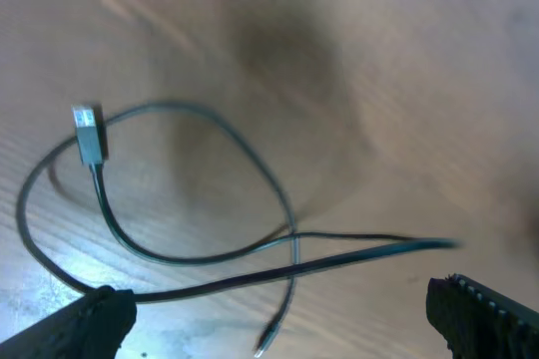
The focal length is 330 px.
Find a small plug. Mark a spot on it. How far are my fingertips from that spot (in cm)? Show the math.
Where the fingertips would meet: at (278, 295), depth ≈ 9.5 cm
Small plug: at (89, 116), depth ≈ 23.7 cm
Forward = object depth - fingertip depth = 23.7 - 9.5 = 14.2 cm
Right of the fingertips ≈ -14.1 cm
Down from the fingertips ≈ -8.1 cm
Distance = sqrt(forward^2 + right^2 + down^2) = sqrt(14.2^2 + (-14.1)^2 + (-8.1)^2) = 21.6 cm
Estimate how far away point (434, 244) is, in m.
0.339
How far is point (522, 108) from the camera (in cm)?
38.8
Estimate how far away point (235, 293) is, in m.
0.271
